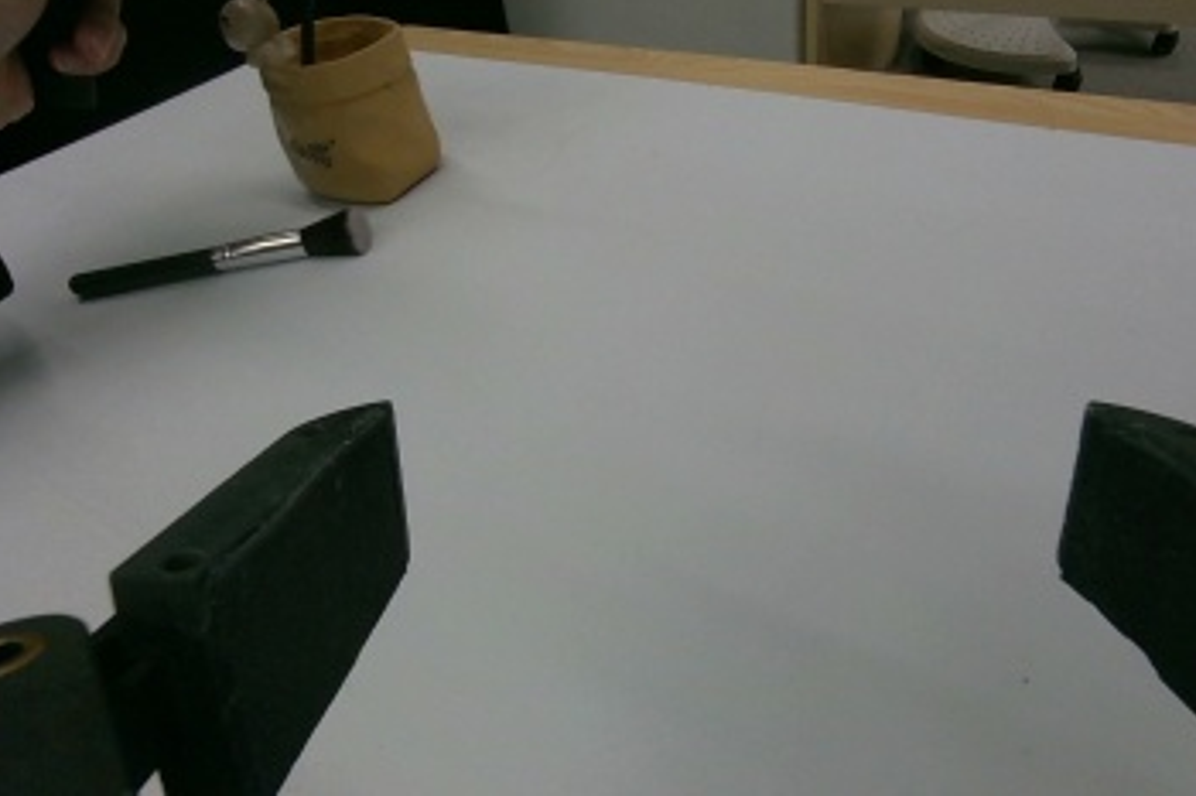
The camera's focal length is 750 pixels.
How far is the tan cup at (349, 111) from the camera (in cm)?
38.8
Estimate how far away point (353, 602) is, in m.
0.081
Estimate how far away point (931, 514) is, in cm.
22.2
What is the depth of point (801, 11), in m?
1.442
